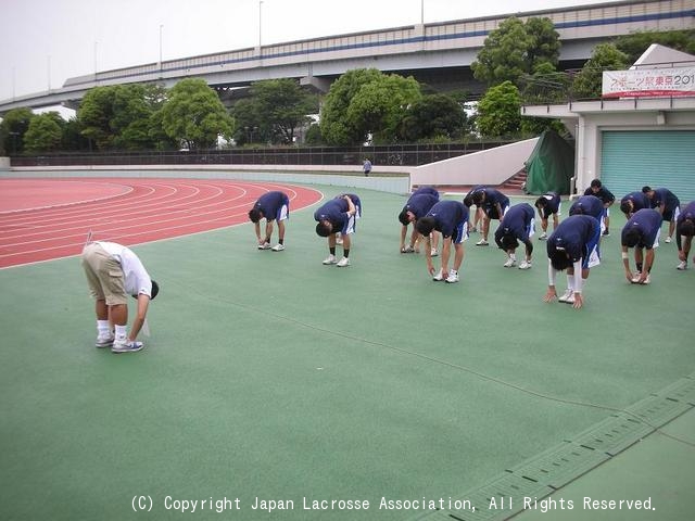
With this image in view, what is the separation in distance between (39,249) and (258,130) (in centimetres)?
4802

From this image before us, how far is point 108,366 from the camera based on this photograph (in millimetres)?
6926

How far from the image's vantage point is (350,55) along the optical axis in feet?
193

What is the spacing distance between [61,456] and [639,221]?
26.6 ft

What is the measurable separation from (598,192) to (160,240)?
991cm

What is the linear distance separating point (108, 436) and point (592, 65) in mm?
30318

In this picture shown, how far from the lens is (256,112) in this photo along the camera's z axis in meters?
57.8

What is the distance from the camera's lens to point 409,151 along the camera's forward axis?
37.2m

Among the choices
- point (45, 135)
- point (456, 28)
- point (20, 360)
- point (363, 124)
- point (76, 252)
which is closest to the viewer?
point (20, 360)

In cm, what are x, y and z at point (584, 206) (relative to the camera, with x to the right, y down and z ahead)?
(402, -91, 1130)

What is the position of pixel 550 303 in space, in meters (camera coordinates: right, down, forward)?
(2.80, 0.59, 9.23)

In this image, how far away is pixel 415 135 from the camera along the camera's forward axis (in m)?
39.6

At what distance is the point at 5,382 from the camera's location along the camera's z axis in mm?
6504

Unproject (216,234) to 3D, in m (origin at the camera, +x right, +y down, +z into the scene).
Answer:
(-3.24, -0.63, 16.53)

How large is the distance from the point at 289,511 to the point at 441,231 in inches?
256

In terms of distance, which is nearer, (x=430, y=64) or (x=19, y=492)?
(x=19, y=492)

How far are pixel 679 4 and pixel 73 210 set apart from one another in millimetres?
39706

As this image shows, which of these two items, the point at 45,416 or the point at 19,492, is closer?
the point at 19,492

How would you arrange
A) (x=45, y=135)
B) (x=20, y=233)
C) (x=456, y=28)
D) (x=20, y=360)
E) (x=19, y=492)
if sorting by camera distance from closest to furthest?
1. (x=19, y=492)
2. (x=20, y=360)
3. (x=20, y=233)
4. (x=456, y=28)
5. (x=45, y=135)

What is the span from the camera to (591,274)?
11.1m

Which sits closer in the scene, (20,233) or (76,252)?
(76,252)

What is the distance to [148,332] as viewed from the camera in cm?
743

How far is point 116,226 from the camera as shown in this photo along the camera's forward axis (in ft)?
61.5
